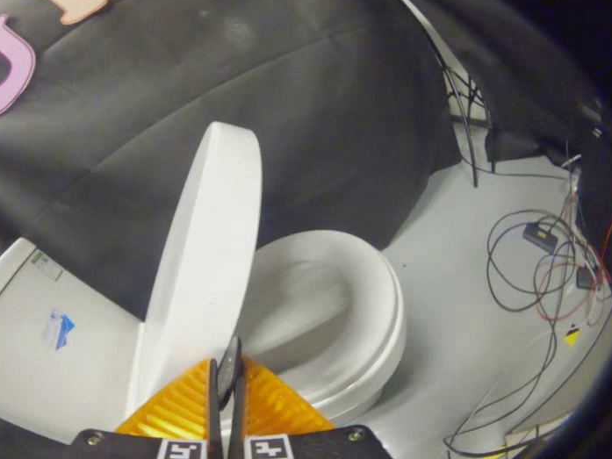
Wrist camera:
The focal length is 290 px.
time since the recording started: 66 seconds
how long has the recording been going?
it's been going for 66 seconds.
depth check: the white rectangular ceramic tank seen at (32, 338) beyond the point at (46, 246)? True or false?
False.
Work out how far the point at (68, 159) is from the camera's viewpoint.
49.1 cm.
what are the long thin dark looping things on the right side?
cables
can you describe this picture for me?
a gripper with orange fingers is in front of a white toilet with its lid partly up, with black sheeting behind it and loose cables on the pale floor to the right.
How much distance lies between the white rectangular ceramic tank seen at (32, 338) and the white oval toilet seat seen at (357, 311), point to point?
45.5 cm.
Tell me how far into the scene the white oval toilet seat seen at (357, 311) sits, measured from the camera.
35.2 cm.
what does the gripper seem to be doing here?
it seems to be raising or lowering the lid of a toilet.
